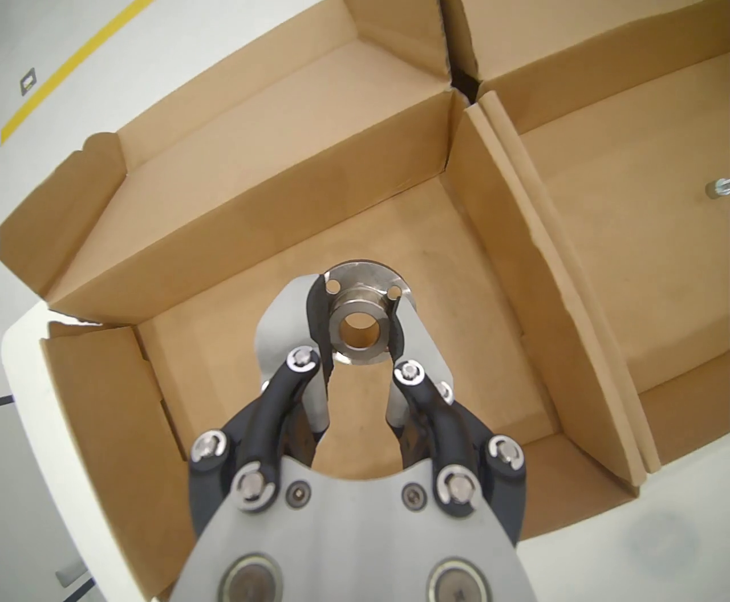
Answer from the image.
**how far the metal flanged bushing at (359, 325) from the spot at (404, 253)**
9.0 centimetres

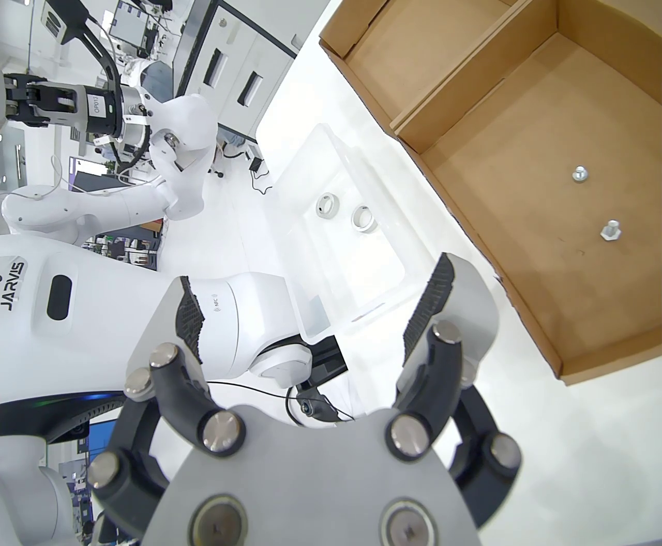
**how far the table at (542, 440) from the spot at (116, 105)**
62.6 centimetres

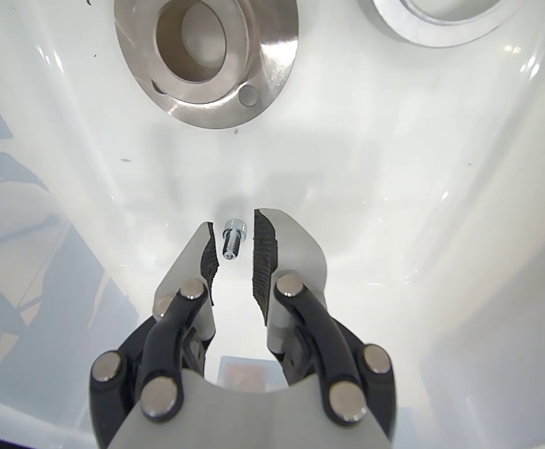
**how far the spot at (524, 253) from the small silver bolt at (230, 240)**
17.3 centimetres

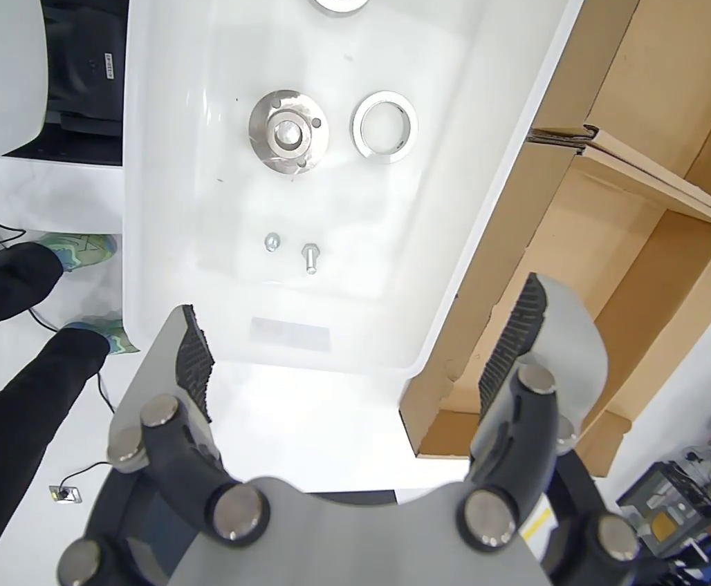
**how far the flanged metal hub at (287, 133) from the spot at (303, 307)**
15.5 centimetres

